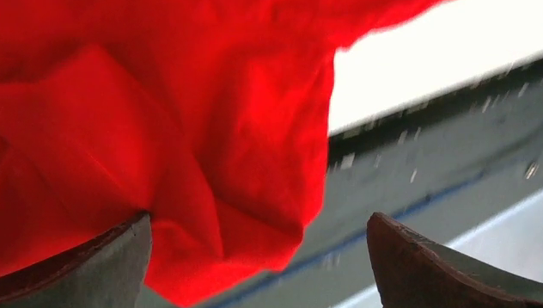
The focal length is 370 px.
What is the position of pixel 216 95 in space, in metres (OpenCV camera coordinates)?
(-0.020, -0.021, 0.136)

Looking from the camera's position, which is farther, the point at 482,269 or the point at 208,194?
the point at 208,194

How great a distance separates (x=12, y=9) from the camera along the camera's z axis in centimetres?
9.8

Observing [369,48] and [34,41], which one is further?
[369,48]

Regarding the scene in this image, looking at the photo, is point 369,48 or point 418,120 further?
point 418,120

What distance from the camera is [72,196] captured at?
0.12 metres

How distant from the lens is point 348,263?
0.23 meters

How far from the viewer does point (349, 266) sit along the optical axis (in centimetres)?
23.7

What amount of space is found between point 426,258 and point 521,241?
36.0 centimetres

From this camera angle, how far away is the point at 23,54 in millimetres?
105

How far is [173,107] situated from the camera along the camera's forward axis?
0.428 ft

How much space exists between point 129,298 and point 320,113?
102 millimetres

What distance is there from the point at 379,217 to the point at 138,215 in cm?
9.0

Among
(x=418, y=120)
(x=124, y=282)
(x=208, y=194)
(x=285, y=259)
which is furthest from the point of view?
(x=418, y=120)

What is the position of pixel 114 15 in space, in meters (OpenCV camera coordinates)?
(-0.047, -0.041, 0.111)

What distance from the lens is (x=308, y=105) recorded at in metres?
0.15

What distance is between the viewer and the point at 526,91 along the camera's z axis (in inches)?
9.53

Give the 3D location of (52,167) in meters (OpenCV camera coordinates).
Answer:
(-0.071, 0.004, 0.117)

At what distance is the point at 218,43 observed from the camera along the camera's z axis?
129 mm

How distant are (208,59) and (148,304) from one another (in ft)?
0.39

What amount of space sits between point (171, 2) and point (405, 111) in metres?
0.13

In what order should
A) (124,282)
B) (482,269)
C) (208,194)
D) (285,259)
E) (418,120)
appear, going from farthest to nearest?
1. (418,120)
2. (285,259)
3. (208,194)
4. (124,282)
5. (482,269)
